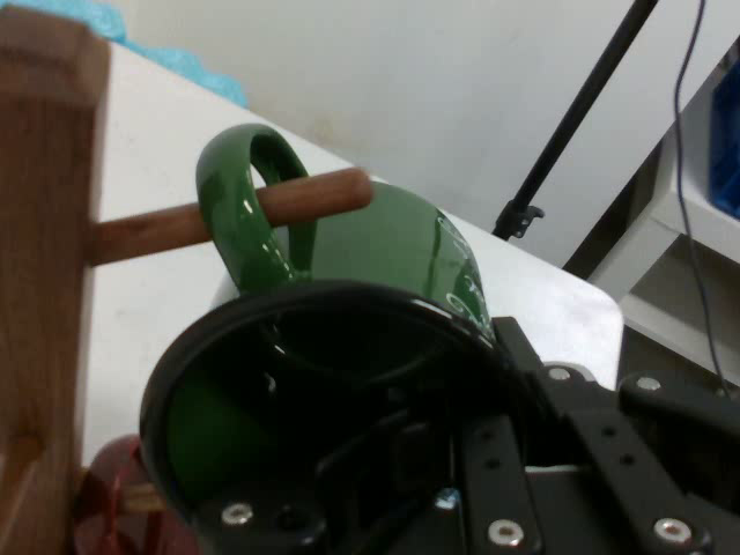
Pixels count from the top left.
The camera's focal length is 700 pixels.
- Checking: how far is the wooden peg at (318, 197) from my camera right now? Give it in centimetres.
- 16.3cm
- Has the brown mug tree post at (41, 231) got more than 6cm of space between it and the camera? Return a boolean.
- true
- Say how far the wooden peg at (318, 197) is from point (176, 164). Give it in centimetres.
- 43.8cm
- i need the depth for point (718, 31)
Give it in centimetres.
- 85.2cm
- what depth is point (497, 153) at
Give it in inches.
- 40.4in
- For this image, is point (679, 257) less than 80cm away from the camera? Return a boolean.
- false
